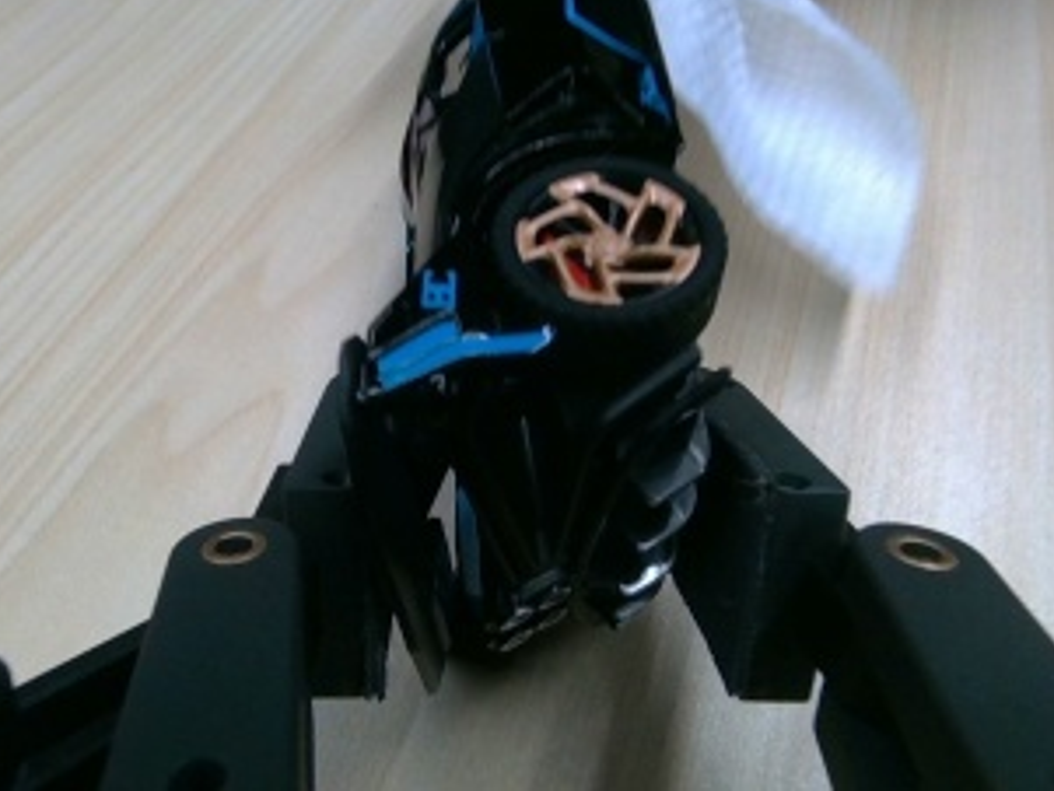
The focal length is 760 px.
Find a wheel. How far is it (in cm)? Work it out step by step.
Pixel: (604, 232)
Edges: (495, 260), (723, 260)
Size in pixels = 723 - 495 = 228 px
True size: about 2.2 cm
Distance = focal length * true size / size in pixels = 760 * 2.2 / 228 = 7.3 cm
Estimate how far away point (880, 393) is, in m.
0.131
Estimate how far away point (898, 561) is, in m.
0.065
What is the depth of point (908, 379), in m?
0.132
